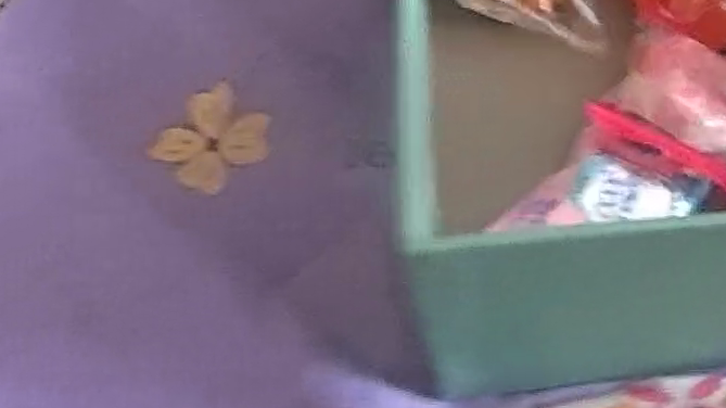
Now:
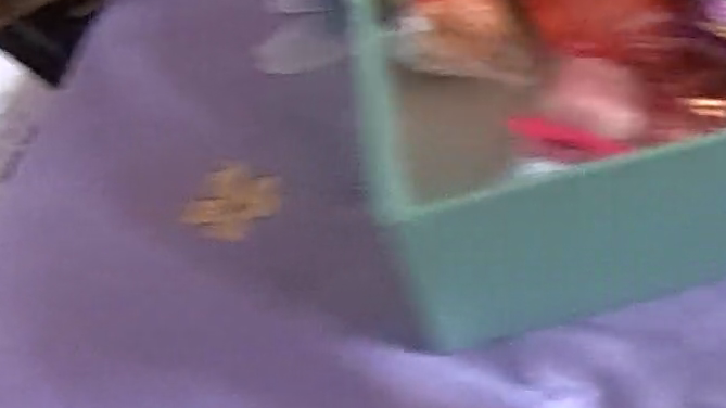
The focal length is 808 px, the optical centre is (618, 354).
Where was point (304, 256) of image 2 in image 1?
[287, 228]
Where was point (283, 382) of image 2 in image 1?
[240, 400]
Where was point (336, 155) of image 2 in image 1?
[347, 99]
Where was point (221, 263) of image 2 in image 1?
[185, 217]
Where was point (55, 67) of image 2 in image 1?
out of view
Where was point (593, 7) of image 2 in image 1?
out of view
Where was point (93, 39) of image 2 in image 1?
out of view
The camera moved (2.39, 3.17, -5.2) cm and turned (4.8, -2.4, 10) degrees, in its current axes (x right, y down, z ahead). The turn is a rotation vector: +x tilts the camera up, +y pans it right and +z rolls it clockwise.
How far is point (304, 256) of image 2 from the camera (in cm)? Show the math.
Match in image 1: (287, 228)
Lens distortion: too large to triangulate
Estimated depth ≈ 25.8 cm
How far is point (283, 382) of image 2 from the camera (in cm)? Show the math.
Match in image 1: (240, 400)
Lens distortion: too large to triangulate
Estimated depth ≈ 22.9 cm
